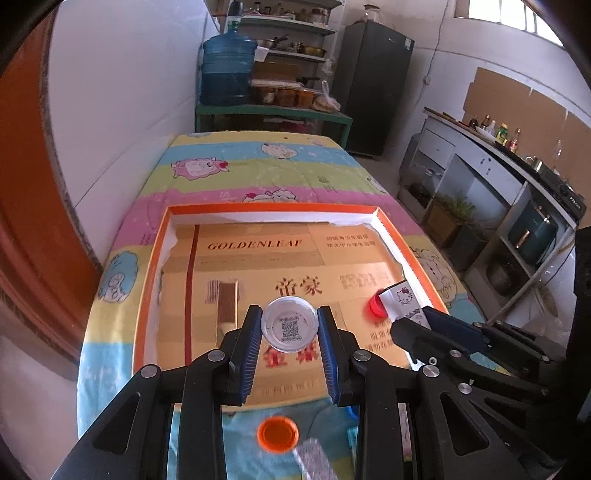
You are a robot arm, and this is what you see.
distant one of the white bottle cap at (290, 323), the orange-rimmed tray at (273, 209) = orange-rimmed tray
the cartoon-print cloth at (258, 173) depth estimate (centimeters) = 41.3
measured depth of the point at (226, 307) (centimeters) = 18.4
camera range to the orange cap at (277, 434) (centimeters) = 13.2
measured depth of the point at (267, 418) (centimeters) = 13.5
Euclidean distance the orange cap at (277, 434) to the cartoon-print cloth at (258, 173) (centimeters) = 40.7
